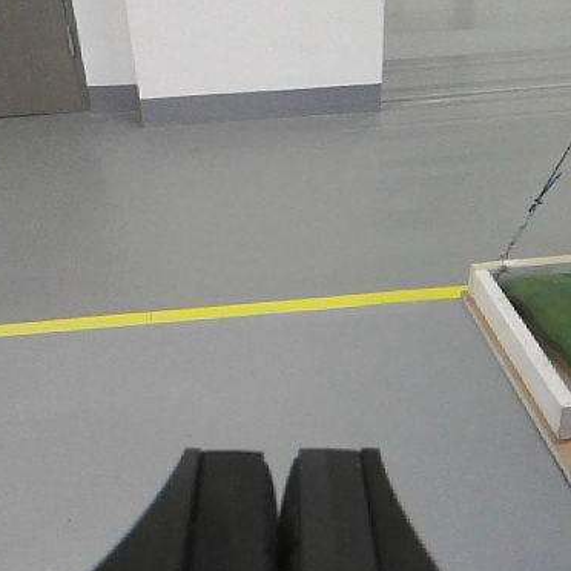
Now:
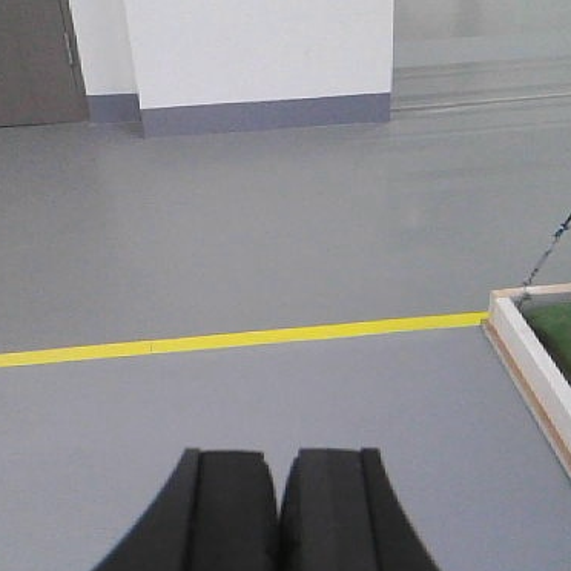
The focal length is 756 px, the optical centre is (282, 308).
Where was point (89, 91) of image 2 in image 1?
[90, 82]
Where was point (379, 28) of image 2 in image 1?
[370, 21]
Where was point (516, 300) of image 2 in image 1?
[494, 272]
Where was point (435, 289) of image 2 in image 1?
[419, 265]
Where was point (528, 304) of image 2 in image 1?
[505, 276]
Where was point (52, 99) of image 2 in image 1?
[54, 89]
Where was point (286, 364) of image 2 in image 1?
[277, 332]
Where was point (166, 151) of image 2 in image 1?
[164, 139]
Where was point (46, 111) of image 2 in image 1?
[48, 101]
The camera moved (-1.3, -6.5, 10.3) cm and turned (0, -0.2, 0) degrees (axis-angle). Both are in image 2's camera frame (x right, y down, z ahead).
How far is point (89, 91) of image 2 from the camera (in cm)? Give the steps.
Match in image 1: (90, 82)
Lens distortion: small
Corrected for the turn = (90, 82) rotated by (0, 0.2, 0) degrees = (93, 82)
Parallax in y = 82 − 91 = -9 px, too small to triangulate
Depth by eye ≈ 301.5 cm
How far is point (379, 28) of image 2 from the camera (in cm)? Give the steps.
Match in image 1: (370, 21)
Lens distortion: small
Corrected for the turn = (370, 21) rotated by (0, 0.2, 0) degrees = (373, 21)
Parallax in y = 21 − 28 = -7 px, too small to triangulate
Depth by eye ≈ 276.0 cm
